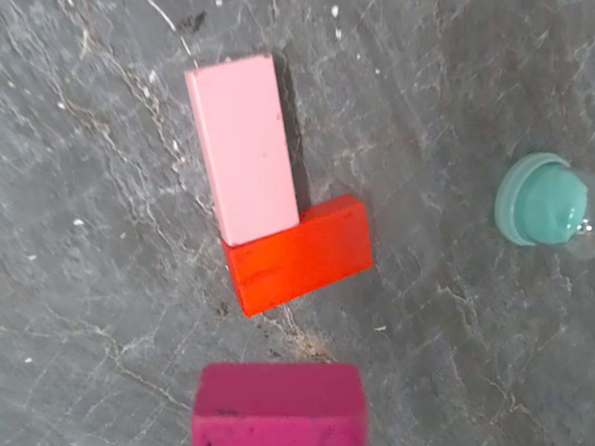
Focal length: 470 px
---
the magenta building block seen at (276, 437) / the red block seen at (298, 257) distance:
4.5 in.
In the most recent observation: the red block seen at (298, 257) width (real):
1.1 in.
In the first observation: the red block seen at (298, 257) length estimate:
2.4 in.
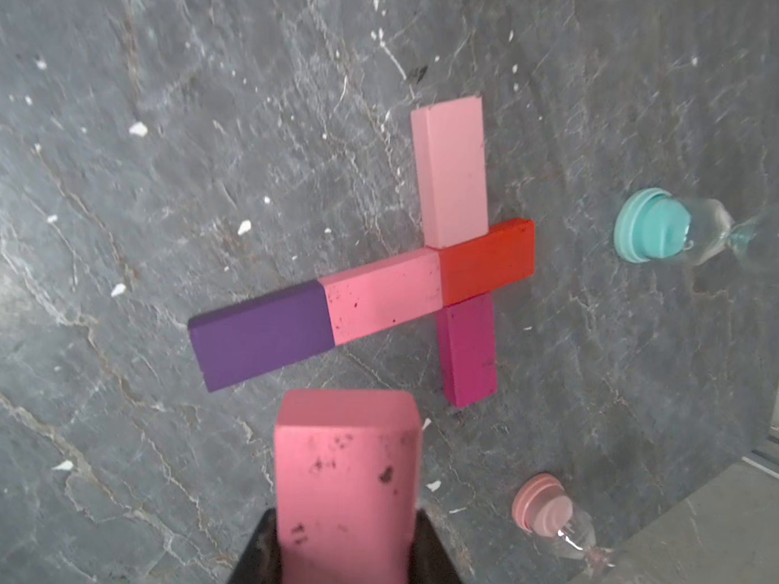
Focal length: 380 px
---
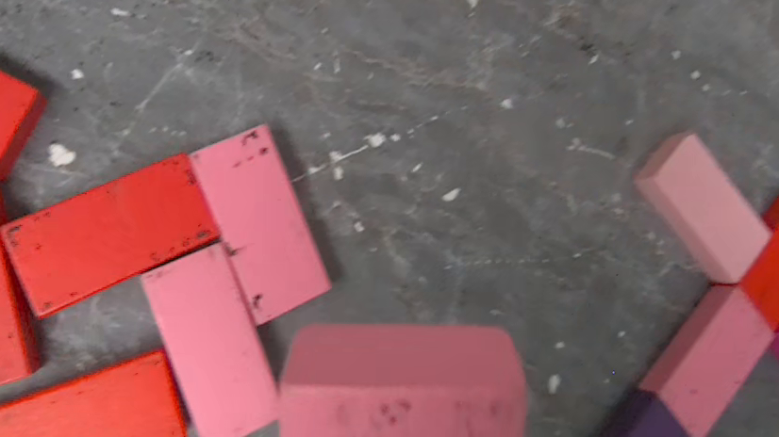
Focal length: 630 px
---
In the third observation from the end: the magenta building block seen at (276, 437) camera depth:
2.9 in.
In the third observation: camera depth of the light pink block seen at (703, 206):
10.9 in.
